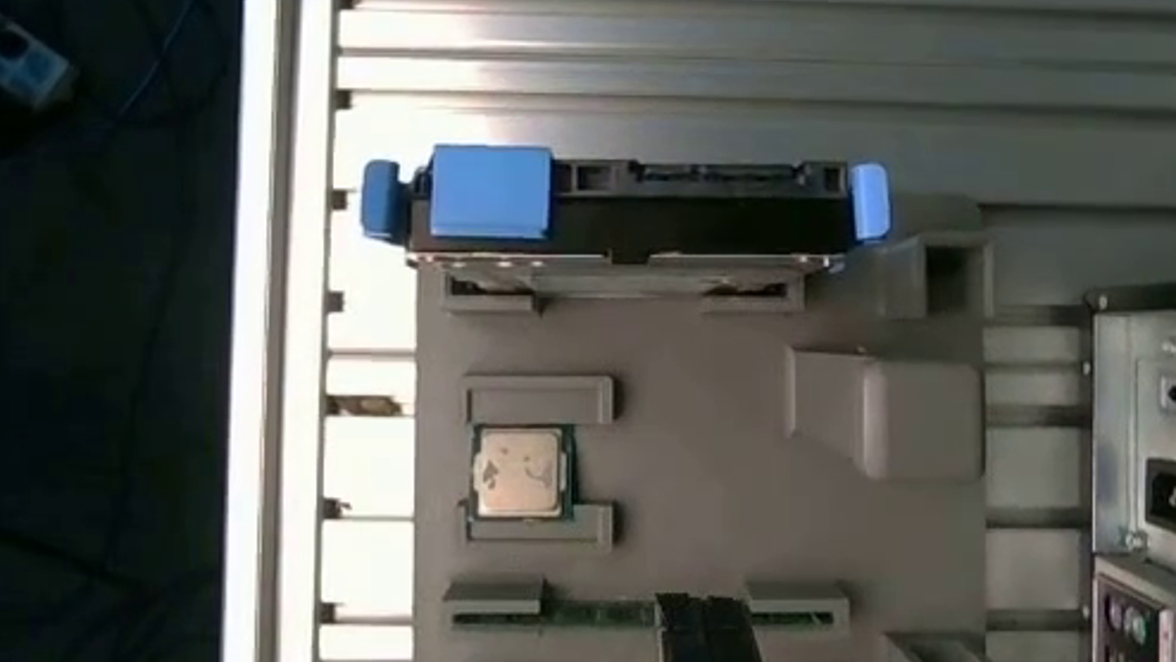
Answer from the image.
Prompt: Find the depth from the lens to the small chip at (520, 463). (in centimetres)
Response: 34.8cm

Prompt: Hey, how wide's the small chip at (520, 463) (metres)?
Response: 0.035m

